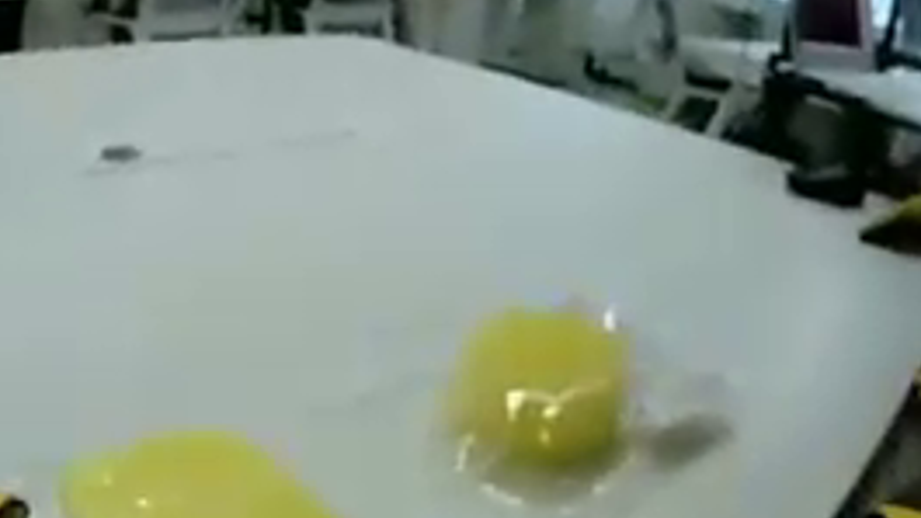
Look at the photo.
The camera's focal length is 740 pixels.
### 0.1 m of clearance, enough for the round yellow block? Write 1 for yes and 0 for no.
1

